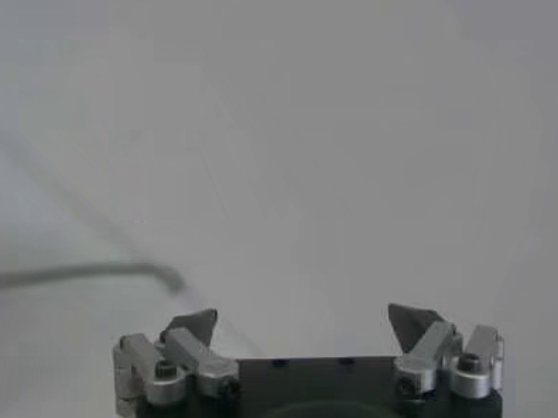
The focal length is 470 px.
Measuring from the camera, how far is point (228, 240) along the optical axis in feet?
1.626

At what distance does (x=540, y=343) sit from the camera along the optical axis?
0.364m

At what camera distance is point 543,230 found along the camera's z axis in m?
0.348

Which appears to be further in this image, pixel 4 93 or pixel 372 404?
pixel 4 93

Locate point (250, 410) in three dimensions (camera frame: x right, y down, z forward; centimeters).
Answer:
(-0.8, 6.0, 13.7)

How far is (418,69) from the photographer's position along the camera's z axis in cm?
36.9

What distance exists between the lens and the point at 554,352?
0.360 metres

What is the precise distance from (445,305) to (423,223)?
0.074 meters

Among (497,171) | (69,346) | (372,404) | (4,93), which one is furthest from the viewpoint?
(4,93)

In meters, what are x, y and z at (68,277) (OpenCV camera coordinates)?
(-0.220, 0.072, 0.491)

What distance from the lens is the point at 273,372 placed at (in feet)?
0.518

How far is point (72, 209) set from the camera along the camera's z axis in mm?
590

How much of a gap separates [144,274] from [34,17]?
34.5cm

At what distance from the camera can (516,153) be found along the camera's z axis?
0.346 meters

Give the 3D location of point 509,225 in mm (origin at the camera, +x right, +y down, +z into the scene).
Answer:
(181, 13, 359)

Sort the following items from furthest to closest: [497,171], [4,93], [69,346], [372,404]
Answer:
[4,93]
[69,346]
[497,171]
[372,404]

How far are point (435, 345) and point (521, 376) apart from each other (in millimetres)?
266

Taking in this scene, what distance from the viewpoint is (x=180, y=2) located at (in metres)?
0.473

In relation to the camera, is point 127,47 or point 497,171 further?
point 127,47

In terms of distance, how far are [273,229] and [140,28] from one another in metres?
0.261

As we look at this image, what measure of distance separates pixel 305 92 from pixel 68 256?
1.037 ft

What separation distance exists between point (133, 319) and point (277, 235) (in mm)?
168

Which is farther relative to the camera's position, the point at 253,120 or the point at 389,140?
the point at 253,120
